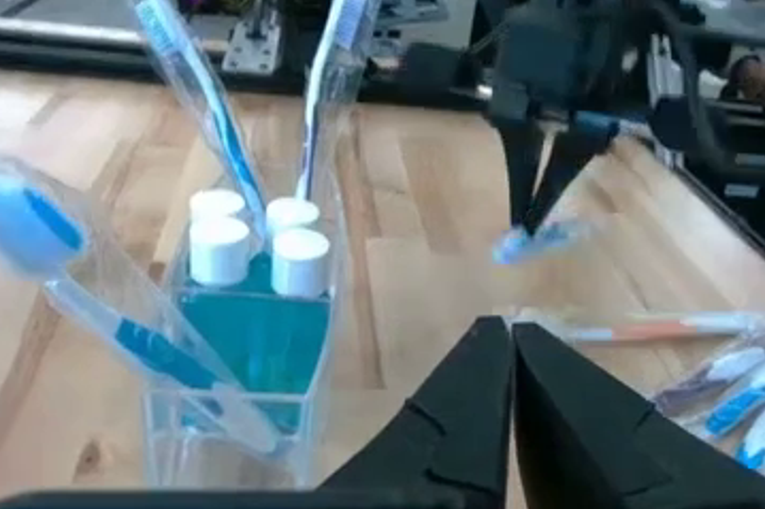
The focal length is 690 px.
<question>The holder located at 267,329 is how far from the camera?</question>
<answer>about 27.6 centimeters</answer>
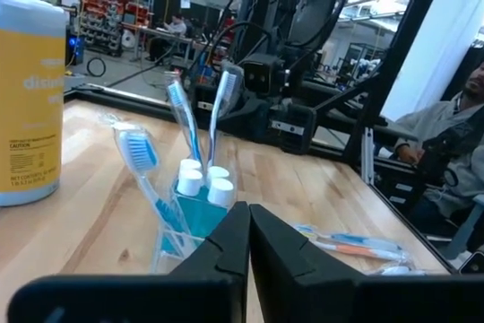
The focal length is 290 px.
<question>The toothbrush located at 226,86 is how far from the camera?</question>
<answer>about 36.0 centimeters</answer>
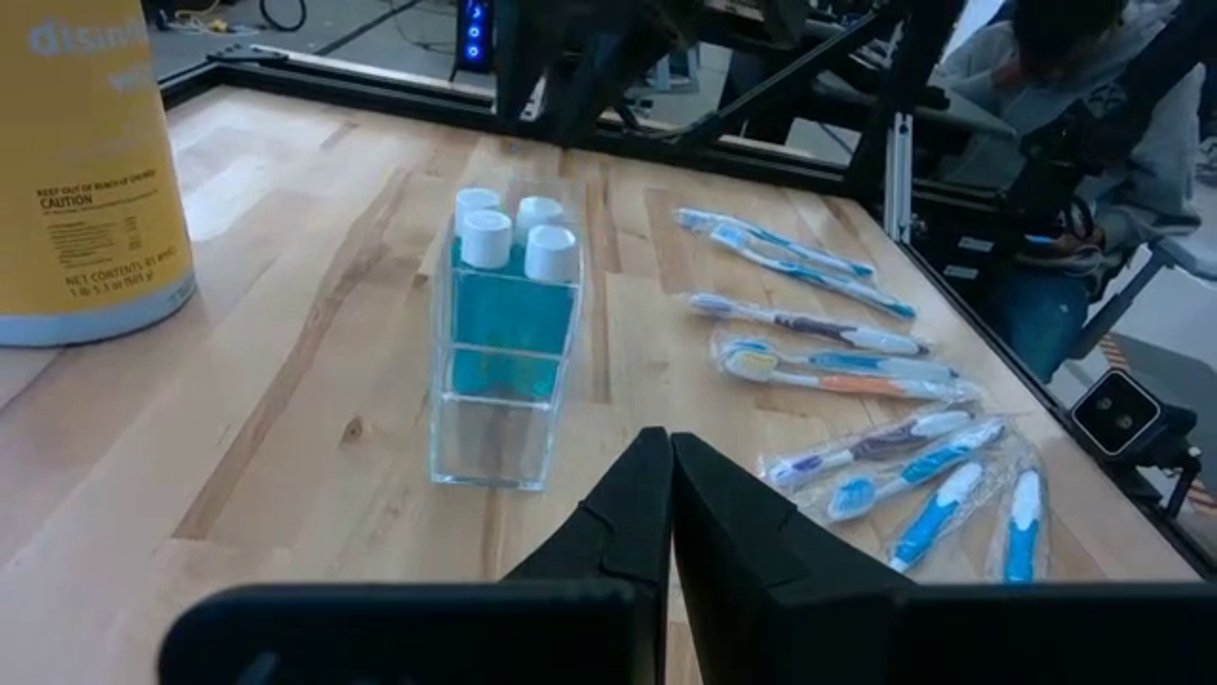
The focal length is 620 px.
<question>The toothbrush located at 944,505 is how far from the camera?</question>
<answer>about 32.9 centimeters</answer>
